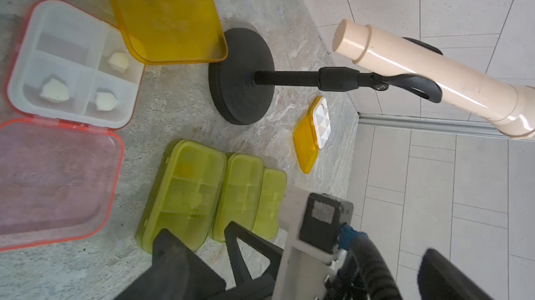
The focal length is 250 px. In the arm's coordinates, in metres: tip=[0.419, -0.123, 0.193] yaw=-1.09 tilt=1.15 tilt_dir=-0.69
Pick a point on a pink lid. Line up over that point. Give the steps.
Pink lid: at (44, 183)
Going straight down, the gripper lands at: (68, 181)
Gap right in the picture ≈ -0.012 m
Gap up in the picture ≈ 0.003 m
Picture right, in the arm's axes = (cos(yaw), sin(yaw)) = (cos(-1.09), sin(-1.09)) = (0.462, -0.887)
Picture up, in the arm's axes = (-sin(yaw), cos(yaw)) = (0.887, 0.462)
Move = gap right × picture right + gap up × picture up = -0.012 × (0.462, -0.887) + 0.003 × (0.887, 0.462) = (-0.003, 0.012) m
New position = tip + move = (0.419, -0.123) + (-0.003, 0.012) = (0.416, -0.111) m
Distance to move = √((-0.003)² + 0.012²) = 0.012 m
Lined up already (within 0.02 m)? 0.012 < 0.02, so yes
